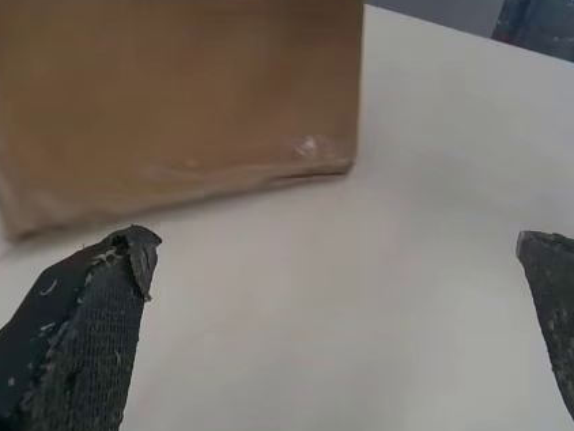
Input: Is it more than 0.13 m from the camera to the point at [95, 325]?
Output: no
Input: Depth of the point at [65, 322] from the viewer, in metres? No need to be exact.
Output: 0.07 m
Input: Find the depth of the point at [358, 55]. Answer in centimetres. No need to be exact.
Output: 32 cm
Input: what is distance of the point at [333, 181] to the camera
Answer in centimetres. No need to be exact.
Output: 36 cm
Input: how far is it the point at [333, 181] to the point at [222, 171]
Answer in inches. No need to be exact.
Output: 3 in
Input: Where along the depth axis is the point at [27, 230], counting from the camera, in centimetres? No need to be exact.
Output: 29 cm
